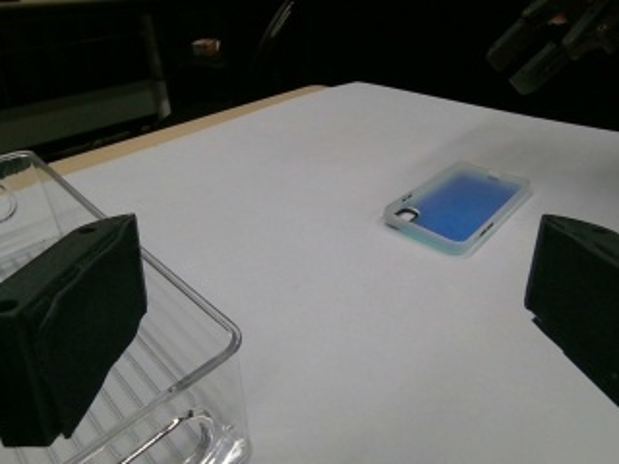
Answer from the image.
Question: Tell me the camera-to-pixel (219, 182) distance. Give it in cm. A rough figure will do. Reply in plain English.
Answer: Depth: 42 centimetres.

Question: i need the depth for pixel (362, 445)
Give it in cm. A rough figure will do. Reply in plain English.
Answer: The depth is 19 centimetres.

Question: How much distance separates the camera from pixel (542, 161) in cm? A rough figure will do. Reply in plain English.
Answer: Its depth is about 45 centimetres.

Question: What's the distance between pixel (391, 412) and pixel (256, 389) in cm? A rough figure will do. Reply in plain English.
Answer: ~7 centimetres

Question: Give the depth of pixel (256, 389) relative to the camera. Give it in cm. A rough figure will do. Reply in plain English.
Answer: It's about 22 centimetres away.

